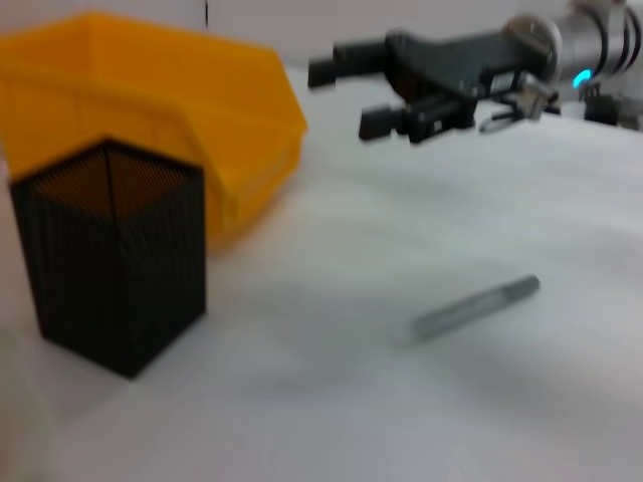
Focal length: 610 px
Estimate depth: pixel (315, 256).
Looks like 46.7 cm.

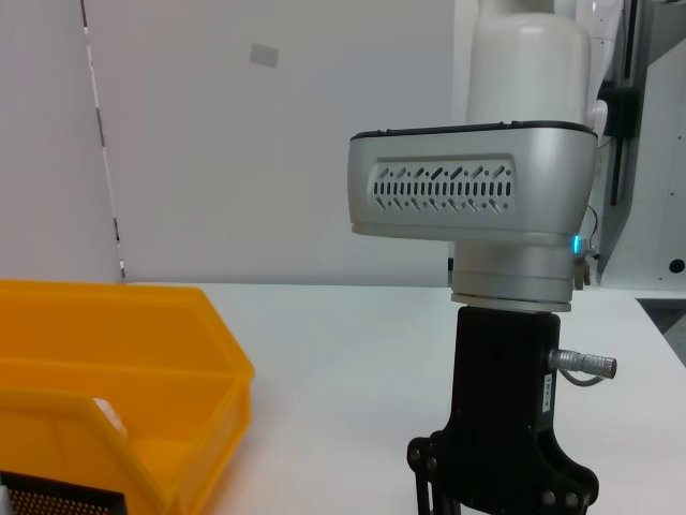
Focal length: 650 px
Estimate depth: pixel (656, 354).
Looks like 58.3 cm.

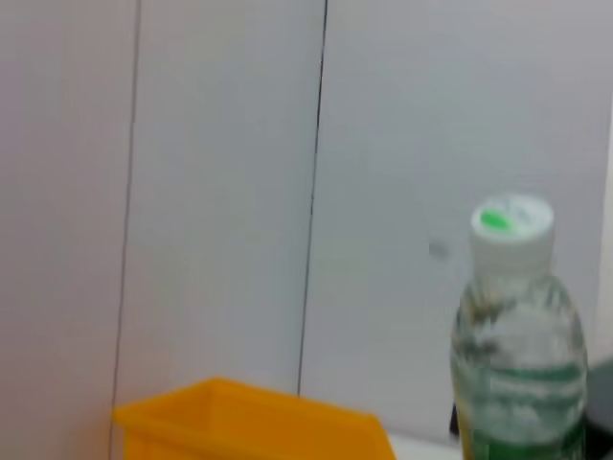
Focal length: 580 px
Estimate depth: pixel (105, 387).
Looks like 53.1 cm.

